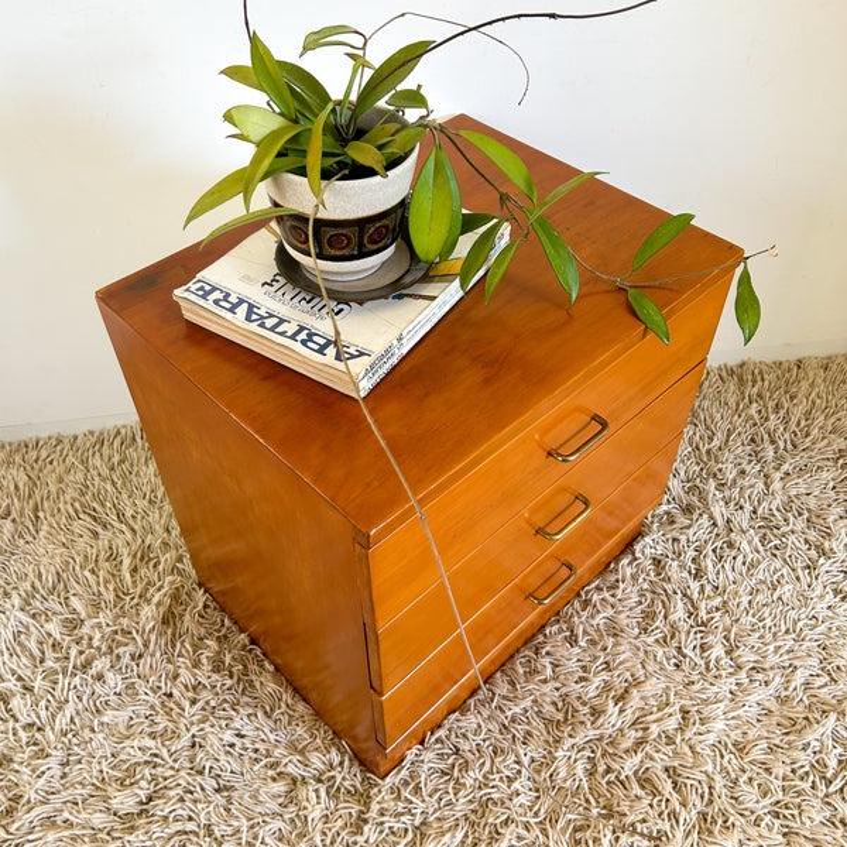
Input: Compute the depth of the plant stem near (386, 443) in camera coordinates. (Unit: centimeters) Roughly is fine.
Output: Approximately 124 cm.
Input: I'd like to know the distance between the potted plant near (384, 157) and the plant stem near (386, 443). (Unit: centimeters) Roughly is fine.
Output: Approximately 28 cm.
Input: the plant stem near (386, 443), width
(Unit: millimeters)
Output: Approximately 4 mm.
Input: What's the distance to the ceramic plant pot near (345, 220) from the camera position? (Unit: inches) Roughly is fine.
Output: Approximately 49 in.
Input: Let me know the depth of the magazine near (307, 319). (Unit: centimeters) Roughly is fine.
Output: Approximately 131 cm.
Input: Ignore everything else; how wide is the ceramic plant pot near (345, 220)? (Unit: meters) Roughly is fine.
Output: Approximately 0.13 m.
